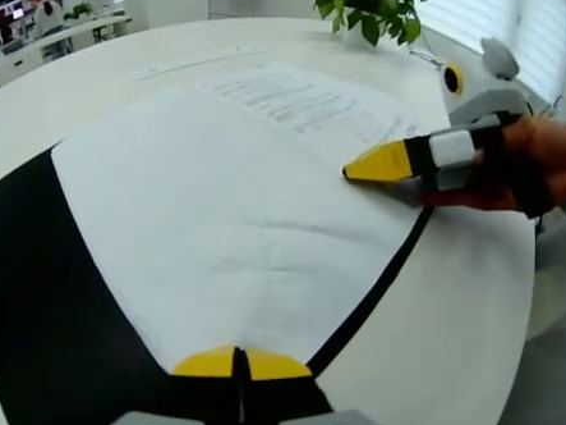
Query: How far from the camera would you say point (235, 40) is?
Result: Its depth is about 57.4 centimeters.
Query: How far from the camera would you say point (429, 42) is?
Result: Its depth is about 171.7 centimeters.
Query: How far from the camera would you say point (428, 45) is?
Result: Its depth is about 173.9 centimeters.
